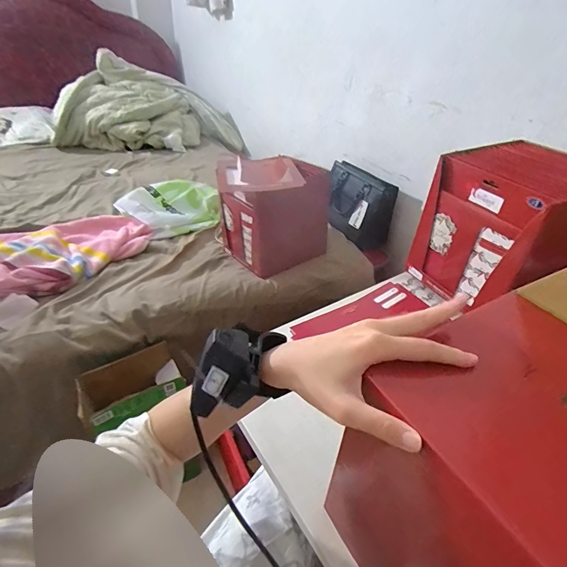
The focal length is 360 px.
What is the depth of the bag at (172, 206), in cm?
116.9
